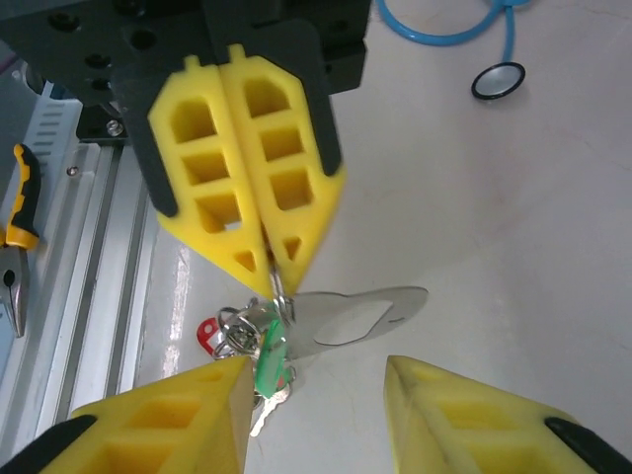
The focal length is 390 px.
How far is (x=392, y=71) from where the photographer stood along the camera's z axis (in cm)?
37.8

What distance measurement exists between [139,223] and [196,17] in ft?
0.788

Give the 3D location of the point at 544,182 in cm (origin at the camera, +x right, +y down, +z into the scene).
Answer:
(19.6, -4.6, 32.7)

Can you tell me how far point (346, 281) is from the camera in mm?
288

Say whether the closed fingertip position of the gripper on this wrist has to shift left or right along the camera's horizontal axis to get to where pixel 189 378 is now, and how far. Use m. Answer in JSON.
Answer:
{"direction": "left", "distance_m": 0.026}

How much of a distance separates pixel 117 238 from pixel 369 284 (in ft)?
0.653

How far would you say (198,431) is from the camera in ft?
0.198

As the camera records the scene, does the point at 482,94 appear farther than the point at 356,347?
Yes

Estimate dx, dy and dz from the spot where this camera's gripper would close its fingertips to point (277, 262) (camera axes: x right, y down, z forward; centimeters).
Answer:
(-1.1, -2.7, 1.0)

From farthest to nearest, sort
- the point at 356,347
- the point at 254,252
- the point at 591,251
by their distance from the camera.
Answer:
the point at 591,251 → the point at 356,347 → the point at 254,252

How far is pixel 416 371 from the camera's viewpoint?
0.081 meters

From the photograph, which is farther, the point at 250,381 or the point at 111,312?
the point at 111,312

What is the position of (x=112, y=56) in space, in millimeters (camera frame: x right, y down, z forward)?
(-55, -50, 106)

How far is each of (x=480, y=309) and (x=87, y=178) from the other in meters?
0.330

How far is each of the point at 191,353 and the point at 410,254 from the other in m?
0.175

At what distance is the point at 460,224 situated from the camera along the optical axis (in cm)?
30.9

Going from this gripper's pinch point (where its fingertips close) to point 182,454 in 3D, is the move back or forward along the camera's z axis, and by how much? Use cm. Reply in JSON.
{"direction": "back", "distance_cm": 3.9}

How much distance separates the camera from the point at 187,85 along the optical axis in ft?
0.314

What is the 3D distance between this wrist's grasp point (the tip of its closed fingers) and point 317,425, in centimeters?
17.7

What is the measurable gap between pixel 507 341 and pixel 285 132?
244 millimetres

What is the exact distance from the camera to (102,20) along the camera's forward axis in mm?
95

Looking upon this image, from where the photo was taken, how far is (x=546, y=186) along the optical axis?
12.79 inches

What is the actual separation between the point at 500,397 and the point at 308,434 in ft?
0.670

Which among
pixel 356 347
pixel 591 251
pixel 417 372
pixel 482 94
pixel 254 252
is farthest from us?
pixel 482 94

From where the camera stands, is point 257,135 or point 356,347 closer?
point 257,135

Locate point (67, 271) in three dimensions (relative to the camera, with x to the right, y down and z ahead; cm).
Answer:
(-18.5, 2.6, 29.0)

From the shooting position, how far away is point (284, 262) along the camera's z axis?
10.5 cm
